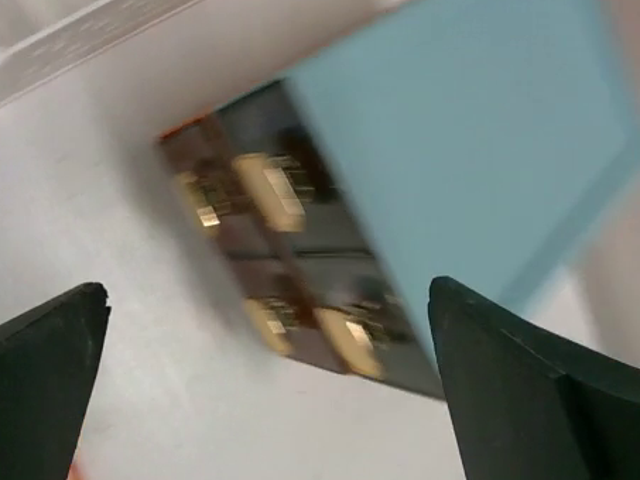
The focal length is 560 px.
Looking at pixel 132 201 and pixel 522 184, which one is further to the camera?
pixel 132 201

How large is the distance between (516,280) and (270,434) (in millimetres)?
186

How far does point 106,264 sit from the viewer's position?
0.999ft

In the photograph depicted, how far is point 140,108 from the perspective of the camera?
12.48 inches

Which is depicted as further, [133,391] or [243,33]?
[243,33]

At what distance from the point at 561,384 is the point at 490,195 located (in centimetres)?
19.7

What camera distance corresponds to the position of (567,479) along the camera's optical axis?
7.9 centimetres

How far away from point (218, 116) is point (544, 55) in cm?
17.5

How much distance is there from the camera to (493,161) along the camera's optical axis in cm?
27.0

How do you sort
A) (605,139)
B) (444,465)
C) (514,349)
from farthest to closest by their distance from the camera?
(444,465) > (605,139) > (514,349)

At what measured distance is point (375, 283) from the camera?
0.240m

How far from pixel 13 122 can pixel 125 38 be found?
3.13 inches

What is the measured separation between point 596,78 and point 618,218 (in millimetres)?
255

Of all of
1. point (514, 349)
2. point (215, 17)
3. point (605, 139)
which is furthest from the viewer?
point (215, 17)

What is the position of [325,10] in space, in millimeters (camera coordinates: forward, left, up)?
(396, -4, 165)

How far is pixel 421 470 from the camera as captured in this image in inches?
17.18

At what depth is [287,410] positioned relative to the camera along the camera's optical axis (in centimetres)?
36.9

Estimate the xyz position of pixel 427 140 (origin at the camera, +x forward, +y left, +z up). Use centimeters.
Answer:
(24.4, -4.6, 4.3)

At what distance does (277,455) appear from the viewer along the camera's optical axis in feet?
1.194

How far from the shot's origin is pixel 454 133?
25.5 cm

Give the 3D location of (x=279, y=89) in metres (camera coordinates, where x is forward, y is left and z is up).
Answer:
(0.209, 0.016, 0.057)

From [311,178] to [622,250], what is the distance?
43.6 centimetres

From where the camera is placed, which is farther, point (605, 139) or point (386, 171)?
point (605, 139)
